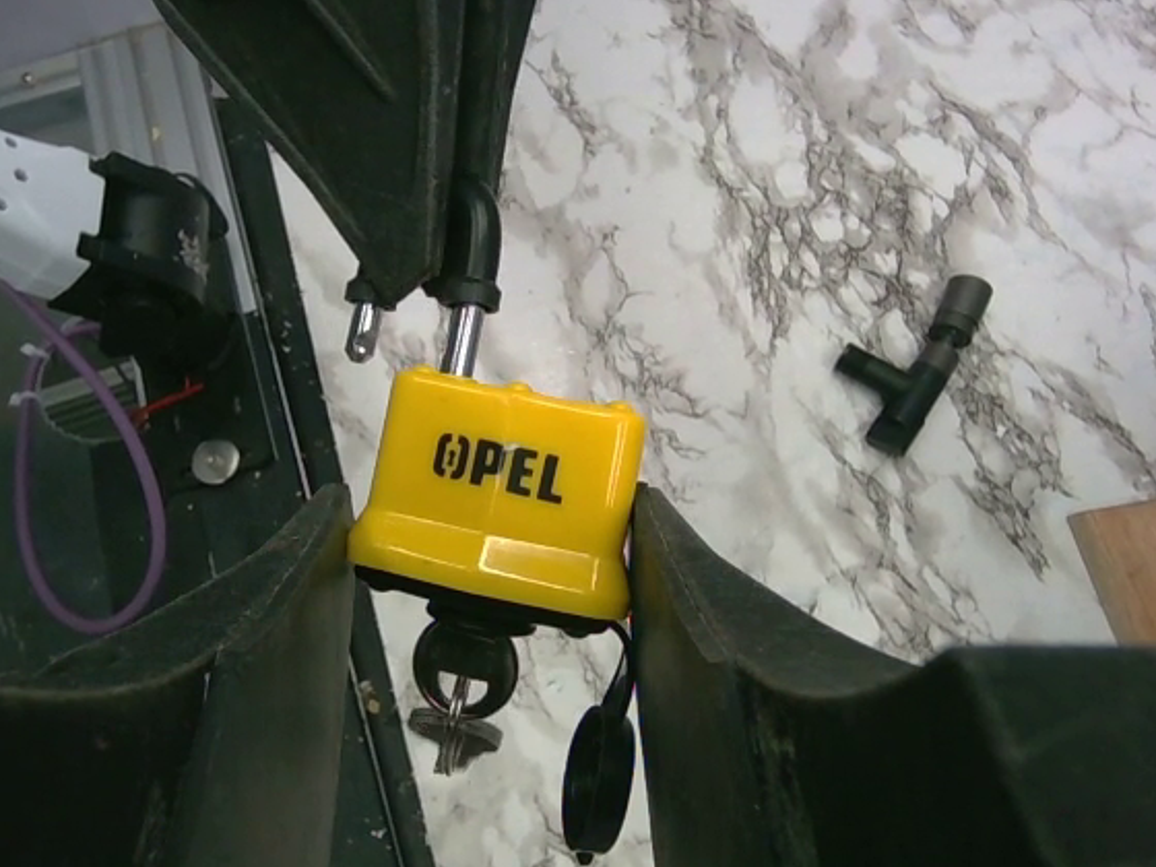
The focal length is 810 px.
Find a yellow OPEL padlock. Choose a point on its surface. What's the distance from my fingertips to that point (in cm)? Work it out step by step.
Where the fingertips would meet: at (500, 504), depth ≈ 14.9 cm
Yellow OPEL padlock: at (502, 484), depth ≈ 12.9 cm
Forward = object depth - fingertip depth = 12.9 - 14.9 = -2.0 cm
Right of the fingertips ≈ 0.1 cm
Down from the fingertips ≈ -0.6 cm
Straight-line distance = √(forward² + right² + down²) = √((-2.0)² + 0.1² + (-0.6)²) = 2.1 cm
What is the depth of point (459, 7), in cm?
14.3
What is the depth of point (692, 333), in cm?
53.1
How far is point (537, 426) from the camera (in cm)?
13.0
